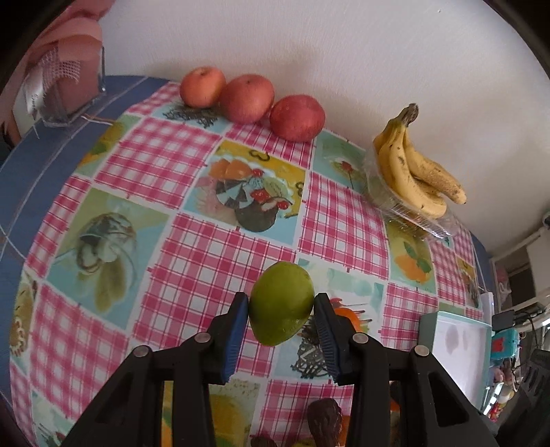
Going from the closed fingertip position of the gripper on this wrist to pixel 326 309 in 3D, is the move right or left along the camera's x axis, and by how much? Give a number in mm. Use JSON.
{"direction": "right", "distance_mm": 22}

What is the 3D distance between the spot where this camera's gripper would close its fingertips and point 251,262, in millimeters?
67

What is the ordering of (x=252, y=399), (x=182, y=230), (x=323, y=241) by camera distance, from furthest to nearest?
1. (x=323, y=241)
2. (x=182, y=230)
3. (x=252, y=399)

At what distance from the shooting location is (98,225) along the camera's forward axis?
0.497 ft

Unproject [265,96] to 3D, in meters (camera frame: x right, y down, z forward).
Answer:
(-0.017, -0.196, 0.234)

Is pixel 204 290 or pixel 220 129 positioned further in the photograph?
pixel 220 129

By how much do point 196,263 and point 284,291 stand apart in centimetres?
10.2

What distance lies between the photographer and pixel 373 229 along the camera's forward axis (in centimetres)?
25.8

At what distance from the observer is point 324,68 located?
241 mm

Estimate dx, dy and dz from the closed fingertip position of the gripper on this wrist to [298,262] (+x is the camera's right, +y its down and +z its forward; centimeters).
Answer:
(2.0, -1.5, 7.4)

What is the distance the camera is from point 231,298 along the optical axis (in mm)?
173

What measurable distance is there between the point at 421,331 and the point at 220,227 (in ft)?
0.91

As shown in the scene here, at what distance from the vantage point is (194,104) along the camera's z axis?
24.0 cm

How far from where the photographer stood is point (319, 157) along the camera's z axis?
0.29m

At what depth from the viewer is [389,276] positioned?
0.767ft

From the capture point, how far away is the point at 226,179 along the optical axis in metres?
0.21

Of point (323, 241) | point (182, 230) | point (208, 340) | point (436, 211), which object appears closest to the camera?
point (208, 340)

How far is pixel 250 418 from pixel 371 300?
175 mm

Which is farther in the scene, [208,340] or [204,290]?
[204,290]

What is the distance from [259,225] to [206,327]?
0.11 metres

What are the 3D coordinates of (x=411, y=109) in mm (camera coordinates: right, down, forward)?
(168, -167, 187)

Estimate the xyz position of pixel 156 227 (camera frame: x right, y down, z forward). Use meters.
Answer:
(-0.113, -0.013, 0.173)

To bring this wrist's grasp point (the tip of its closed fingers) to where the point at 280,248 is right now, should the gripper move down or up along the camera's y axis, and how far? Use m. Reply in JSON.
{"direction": "up", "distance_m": 0.029}

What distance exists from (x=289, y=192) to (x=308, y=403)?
222 millimetres

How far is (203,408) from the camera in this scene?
41 millimetres

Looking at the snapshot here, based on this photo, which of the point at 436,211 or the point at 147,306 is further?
the point at 436,211

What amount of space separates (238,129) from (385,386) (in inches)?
12.05
